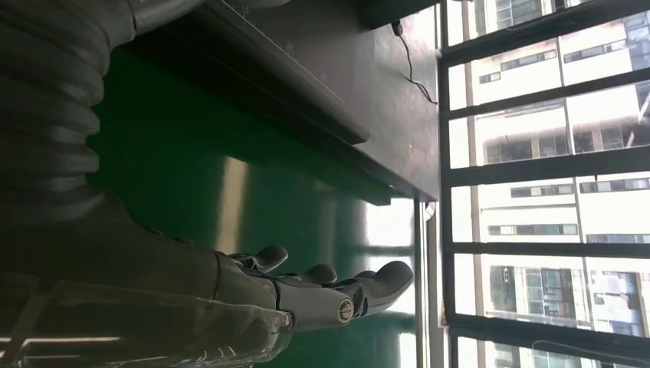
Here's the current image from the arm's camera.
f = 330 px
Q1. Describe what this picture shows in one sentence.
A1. A dark robotic hand with jointed fingers reaches over a shiny green surface beside a grey structure, with dark-framed windows looking out on a pale building, all seen turned sideways.

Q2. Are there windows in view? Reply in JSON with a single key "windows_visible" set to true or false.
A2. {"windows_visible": true}

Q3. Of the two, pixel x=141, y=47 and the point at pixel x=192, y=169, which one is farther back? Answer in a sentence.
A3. Between pixel x=141, y=47 and the point at pixel x=192, y=169, the more distant from the lens is the point at pixel x=192, y=169.

